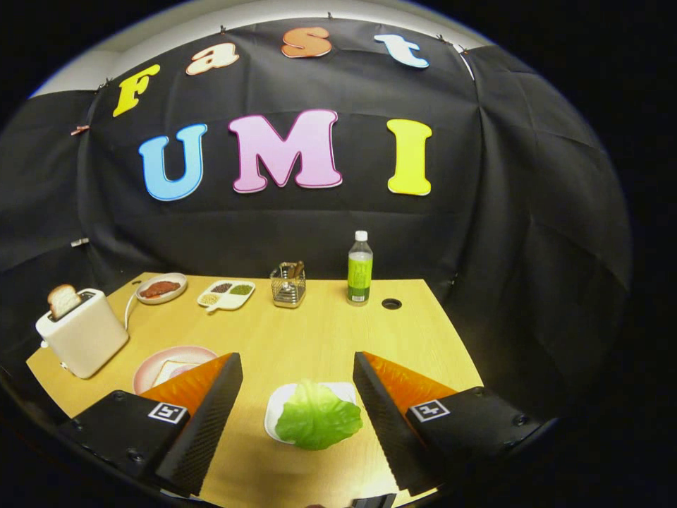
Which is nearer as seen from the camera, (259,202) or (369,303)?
(369,303)

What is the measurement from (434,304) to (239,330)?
519 mm

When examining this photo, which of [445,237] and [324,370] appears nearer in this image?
[324,370]

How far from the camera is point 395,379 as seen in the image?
0.348 ft

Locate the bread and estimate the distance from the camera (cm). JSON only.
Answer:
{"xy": [170, 370], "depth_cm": 28.7}

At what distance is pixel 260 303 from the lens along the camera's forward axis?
24.39 inches

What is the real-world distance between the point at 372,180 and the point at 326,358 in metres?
0.627

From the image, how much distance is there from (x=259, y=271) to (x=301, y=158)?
1.602ft

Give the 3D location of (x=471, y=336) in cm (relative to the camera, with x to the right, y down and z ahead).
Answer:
(62.6, 41.1, 86.9)

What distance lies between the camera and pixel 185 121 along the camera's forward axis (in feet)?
1.926

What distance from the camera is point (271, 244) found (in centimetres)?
79.0

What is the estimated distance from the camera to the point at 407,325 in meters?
0.512

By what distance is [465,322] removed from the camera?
0.912 meters

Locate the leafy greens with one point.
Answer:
(318, 422)

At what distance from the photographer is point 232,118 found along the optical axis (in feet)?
2.004

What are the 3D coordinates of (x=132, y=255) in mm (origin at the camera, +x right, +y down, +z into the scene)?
(-966, -7, 774)

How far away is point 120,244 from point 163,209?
39.5 centimetres

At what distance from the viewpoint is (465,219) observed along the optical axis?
833mm

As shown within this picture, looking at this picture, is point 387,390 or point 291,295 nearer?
point 387,390
